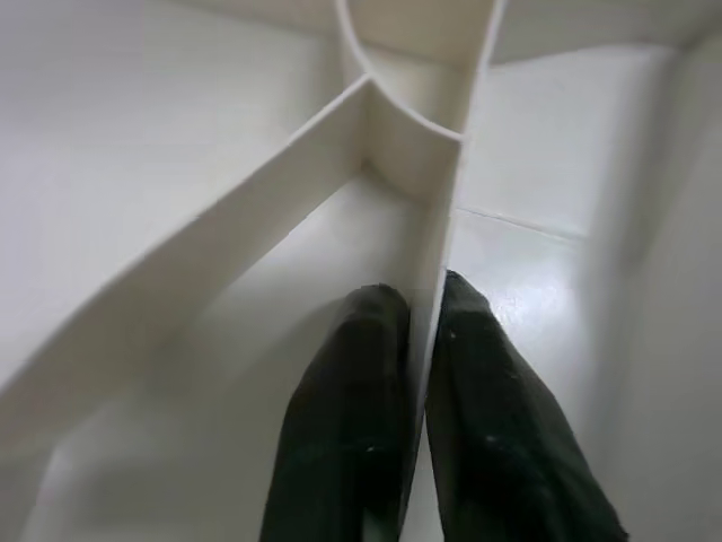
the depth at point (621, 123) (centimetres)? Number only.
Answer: 12.0
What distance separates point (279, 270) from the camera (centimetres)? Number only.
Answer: 11.3
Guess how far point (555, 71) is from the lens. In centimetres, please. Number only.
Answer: 12.2
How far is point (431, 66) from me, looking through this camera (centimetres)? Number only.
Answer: 11.8
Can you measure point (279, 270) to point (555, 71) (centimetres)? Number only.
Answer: 9.0
